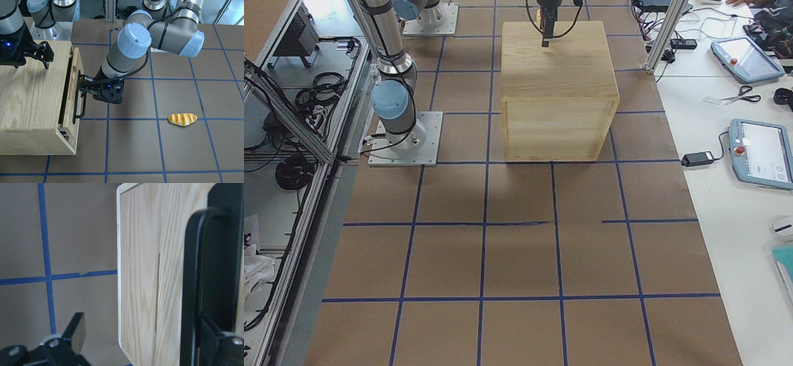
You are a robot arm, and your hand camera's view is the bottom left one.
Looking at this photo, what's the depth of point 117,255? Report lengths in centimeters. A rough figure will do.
Point 117,255 sits about 35 centimeters away.

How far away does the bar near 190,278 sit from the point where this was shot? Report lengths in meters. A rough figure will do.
Approximately 0.12 meters.

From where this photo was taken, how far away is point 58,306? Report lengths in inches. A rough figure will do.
13 inches or so.

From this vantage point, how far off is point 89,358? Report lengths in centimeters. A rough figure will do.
Roughly 37 centimeters.

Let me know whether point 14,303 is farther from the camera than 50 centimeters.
No

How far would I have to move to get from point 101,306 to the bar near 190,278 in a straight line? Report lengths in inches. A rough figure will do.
I'd say 10 inches.

